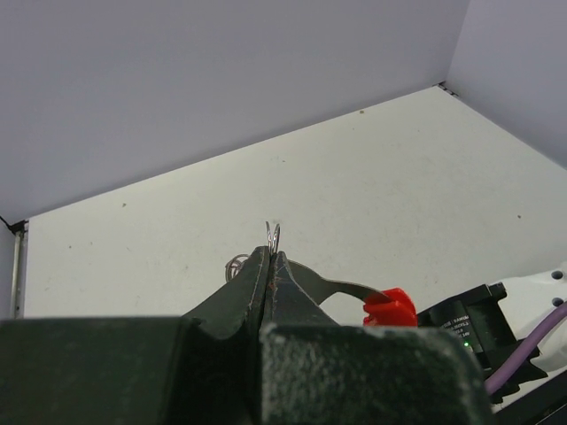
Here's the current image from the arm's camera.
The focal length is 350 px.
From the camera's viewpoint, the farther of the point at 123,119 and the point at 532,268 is the point at 123,119.
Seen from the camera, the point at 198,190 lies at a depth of 0.766 metres.
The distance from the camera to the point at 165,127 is 0.736 metres.
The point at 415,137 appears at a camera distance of 0.842 metres.
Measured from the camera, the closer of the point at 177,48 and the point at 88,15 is the point at 88,15.
